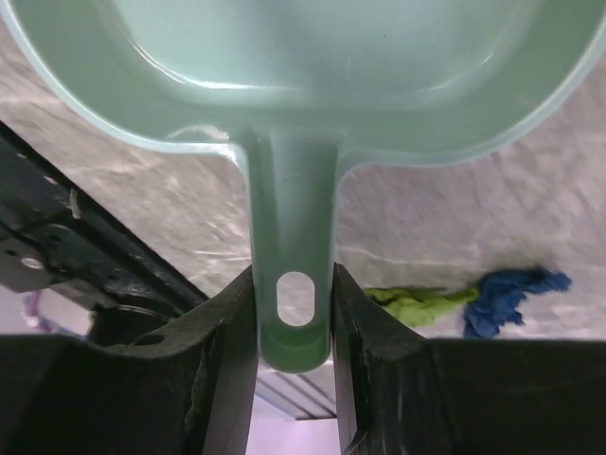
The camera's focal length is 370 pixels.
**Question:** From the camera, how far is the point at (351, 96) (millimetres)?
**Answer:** 117

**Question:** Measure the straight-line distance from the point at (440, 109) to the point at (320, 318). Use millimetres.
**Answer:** 76

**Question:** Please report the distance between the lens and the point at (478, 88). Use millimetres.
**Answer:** 107

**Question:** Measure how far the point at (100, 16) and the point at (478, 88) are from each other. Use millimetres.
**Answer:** 111

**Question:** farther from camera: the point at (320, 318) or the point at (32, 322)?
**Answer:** point at (32, 322)

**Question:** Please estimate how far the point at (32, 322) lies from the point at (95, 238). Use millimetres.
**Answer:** 142

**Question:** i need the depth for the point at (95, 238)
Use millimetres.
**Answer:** 211

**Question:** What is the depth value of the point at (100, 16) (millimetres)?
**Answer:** 106

